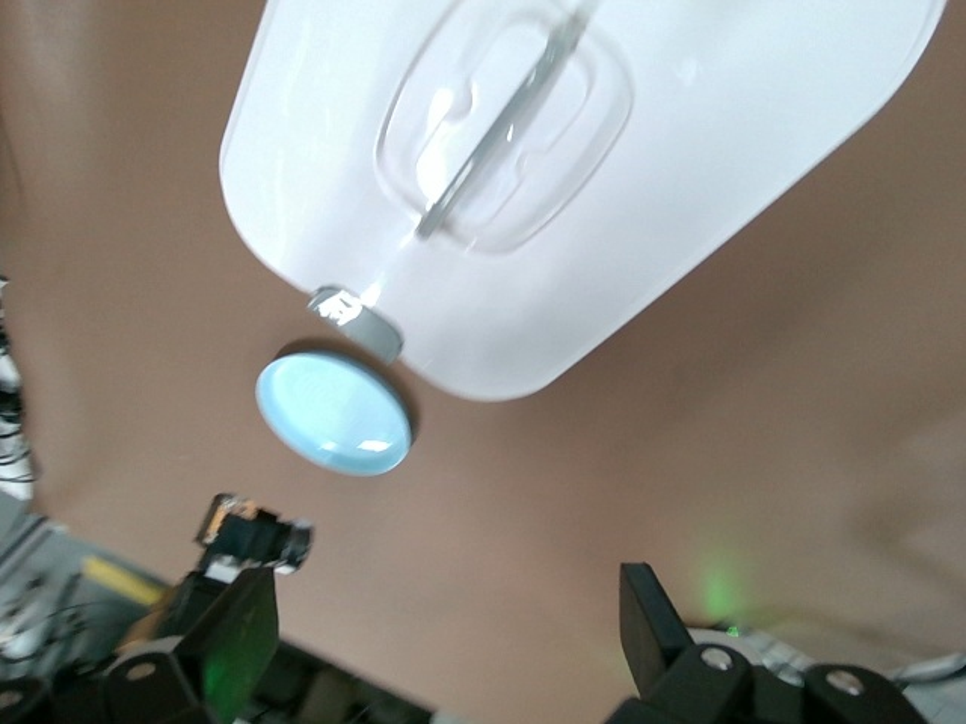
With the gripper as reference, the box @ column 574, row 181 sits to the right.
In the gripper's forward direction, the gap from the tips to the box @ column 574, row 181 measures 135 millimetres.
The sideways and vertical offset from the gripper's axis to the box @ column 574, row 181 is 55 millimetres right and 134 millimetres up.
